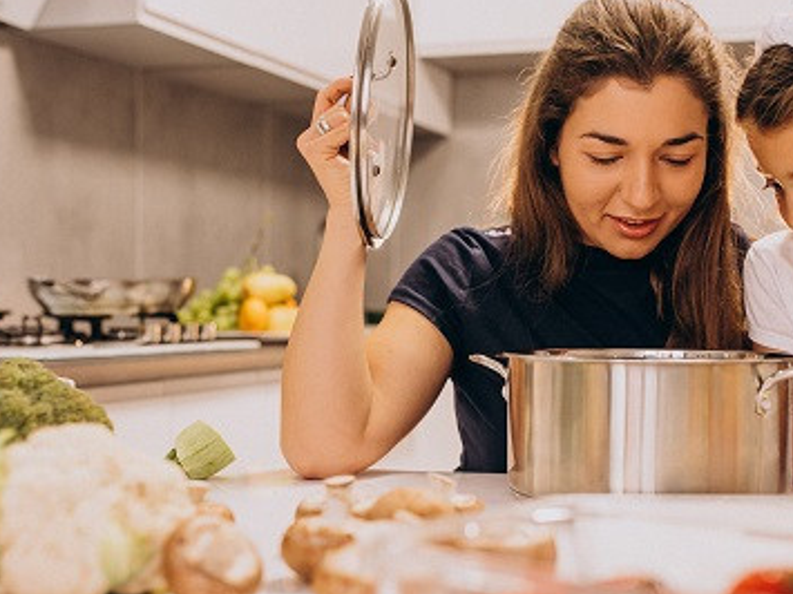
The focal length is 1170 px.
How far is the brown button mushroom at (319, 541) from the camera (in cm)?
68.7
